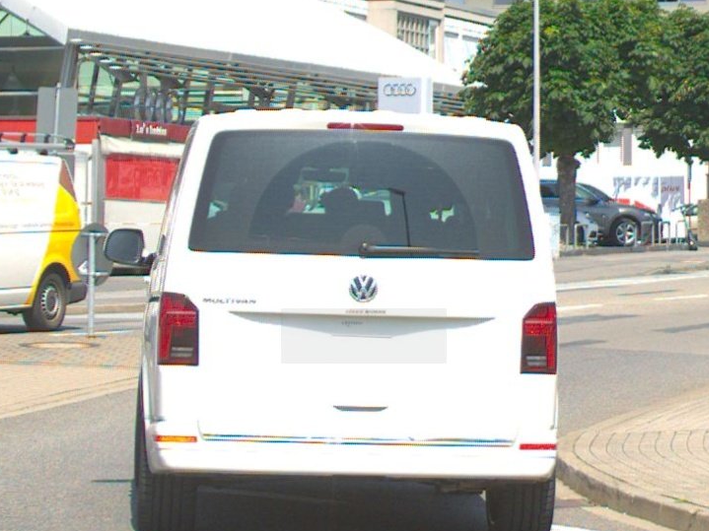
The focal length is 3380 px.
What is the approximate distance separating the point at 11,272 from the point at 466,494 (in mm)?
19950

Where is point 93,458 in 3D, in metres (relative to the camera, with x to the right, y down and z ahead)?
(-1.60, 1.17, 20.76)

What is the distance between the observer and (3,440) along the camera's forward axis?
73.7 feet

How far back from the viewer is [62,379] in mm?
28276

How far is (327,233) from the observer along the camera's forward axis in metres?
14.5

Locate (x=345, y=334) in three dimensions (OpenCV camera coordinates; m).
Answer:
(-0.04, 0.30, 14.65)

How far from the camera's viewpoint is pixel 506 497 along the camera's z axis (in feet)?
48.7

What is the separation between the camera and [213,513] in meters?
15.0

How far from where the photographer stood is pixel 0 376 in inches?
1104

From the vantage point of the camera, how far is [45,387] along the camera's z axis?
89.0 feet

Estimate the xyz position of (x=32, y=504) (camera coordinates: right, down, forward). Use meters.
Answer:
(-1.64, 1.21, 17.30)

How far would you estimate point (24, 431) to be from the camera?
23487mm

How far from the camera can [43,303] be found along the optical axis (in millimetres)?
35646
